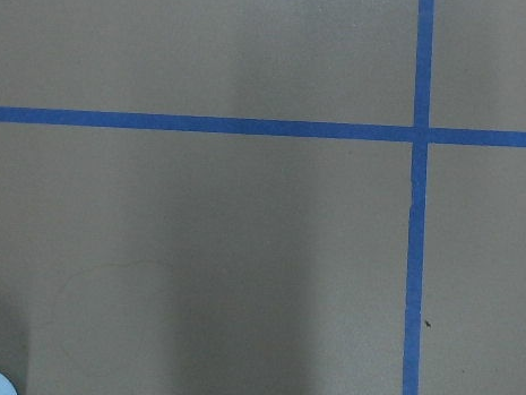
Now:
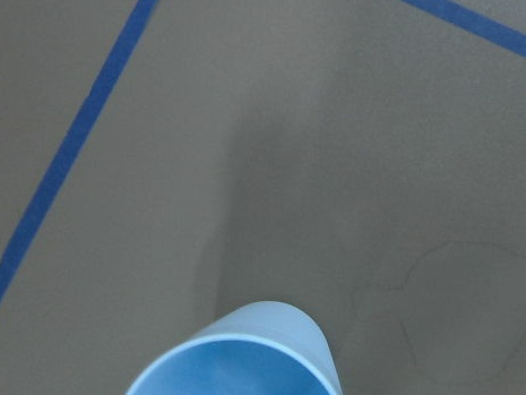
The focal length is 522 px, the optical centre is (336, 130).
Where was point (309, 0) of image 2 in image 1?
out of view
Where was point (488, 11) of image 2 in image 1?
[37, 104]
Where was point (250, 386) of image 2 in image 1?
out of view
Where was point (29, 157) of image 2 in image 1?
out of view
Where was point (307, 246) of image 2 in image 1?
out of view
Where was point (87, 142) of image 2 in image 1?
out of view
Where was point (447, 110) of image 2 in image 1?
[34, 185]
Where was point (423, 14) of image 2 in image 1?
out of view
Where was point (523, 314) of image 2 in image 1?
[138, 304]
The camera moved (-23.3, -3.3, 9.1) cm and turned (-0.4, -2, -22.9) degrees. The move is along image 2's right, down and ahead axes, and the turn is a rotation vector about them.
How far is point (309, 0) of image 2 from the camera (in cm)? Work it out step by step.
Match in image 1: out of view, so can't triangulate
Depth by eye ~ 25.5 cm
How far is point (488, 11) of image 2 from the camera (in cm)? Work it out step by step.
Match in image 1: (37, 104)
Lens distortion: small
With the camera's turn undone = (37, 104) rotated by (0.4, 2, 22.9) degrees = (94, -8)
Parallax in x = 94 - 488 = -394 px
Pixels from centre = 94 - 336 = -242 px
Depth = (focal length * move right - pixels from centre * move ahead) / parallax = (522 * (-23.3) - (-242) * 9.1) / (-394) = (-12162.6 - (-2202.2)) / (-394) = -9960.4 / (-394) = 25.3 cm
